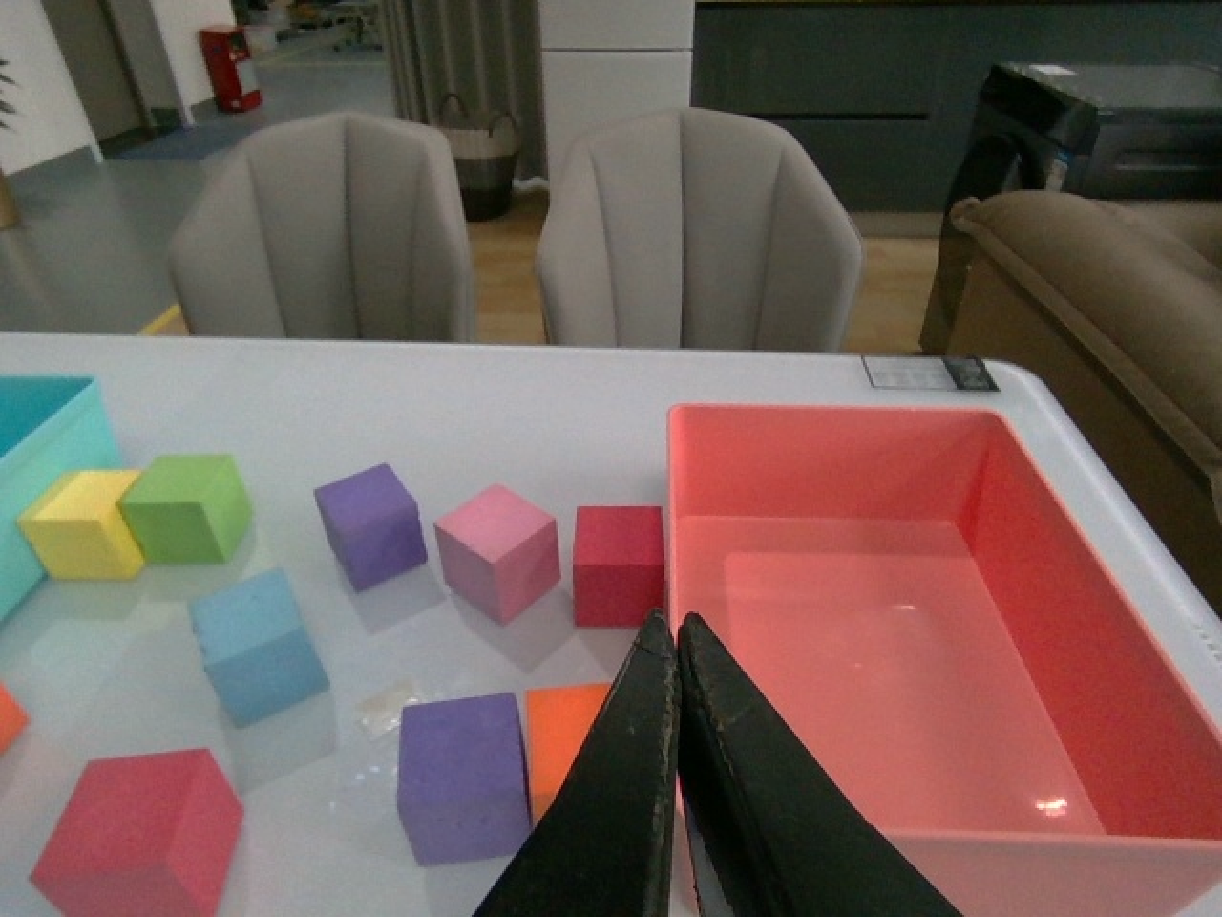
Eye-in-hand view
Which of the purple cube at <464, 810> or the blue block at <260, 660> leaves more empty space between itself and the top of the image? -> the purple cube
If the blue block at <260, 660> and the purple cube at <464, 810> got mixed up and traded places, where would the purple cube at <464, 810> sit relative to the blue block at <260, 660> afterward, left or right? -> left
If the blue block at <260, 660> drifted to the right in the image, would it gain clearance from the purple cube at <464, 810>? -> no
